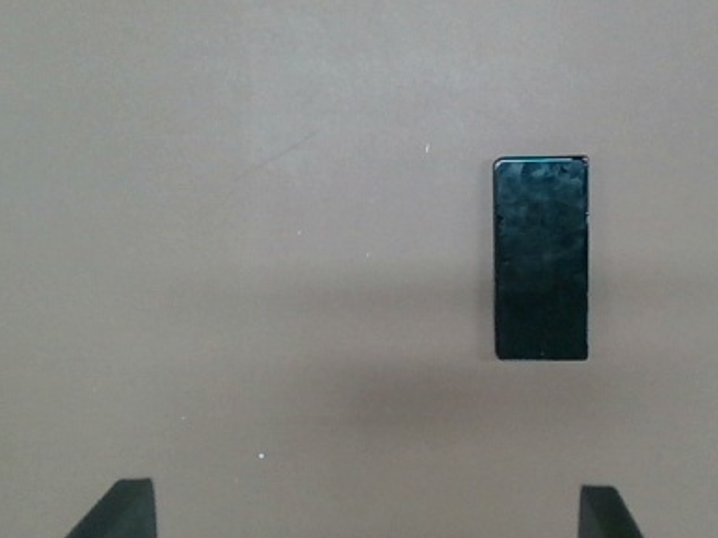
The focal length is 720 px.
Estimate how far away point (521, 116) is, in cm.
54.7
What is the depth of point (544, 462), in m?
0.57
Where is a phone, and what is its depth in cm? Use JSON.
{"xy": [542, 257], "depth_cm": 54.9}
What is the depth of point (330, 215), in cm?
55.7
